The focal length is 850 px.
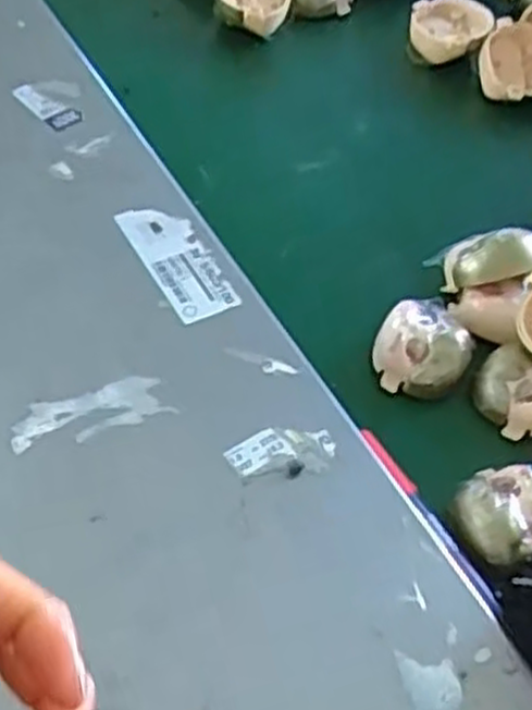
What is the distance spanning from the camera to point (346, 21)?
1.995 ft

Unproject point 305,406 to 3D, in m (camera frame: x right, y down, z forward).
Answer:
(0.017, 0.024, 0.384)

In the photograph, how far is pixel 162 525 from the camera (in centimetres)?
34.1

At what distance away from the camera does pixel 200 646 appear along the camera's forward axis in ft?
1.034

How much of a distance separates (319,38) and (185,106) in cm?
11.1

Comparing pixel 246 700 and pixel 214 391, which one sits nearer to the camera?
pixel 246 700

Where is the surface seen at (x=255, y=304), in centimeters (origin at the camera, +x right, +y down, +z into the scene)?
(-0.6, -2.4, 41.9)

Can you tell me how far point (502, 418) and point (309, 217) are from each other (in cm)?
15.7

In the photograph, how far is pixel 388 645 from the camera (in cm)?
32.0

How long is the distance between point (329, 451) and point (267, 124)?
0.240 metres

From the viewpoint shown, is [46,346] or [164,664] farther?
[46,346]

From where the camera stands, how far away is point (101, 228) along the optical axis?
440 mm

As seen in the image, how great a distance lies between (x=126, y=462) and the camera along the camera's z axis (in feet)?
1.173

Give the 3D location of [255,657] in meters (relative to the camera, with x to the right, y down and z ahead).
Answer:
(-0.004, 0.115, 0.314)

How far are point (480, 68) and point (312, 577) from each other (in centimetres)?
37.1

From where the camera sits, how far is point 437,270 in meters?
0.469

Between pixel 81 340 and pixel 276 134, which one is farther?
pixel 276 134

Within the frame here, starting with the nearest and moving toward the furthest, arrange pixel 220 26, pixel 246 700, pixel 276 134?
pixel 246 700, pixel 276 134, pixel 220 26

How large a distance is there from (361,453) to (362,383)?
0.226 ft

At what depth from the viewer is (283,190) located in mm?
502

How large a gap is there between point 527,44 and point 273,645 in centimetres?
41.8

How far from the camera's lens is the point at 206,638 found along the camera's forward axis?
1.041 feet

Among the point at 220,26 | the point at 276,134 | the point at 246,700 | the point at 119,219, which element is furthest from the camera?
the point at 220,26
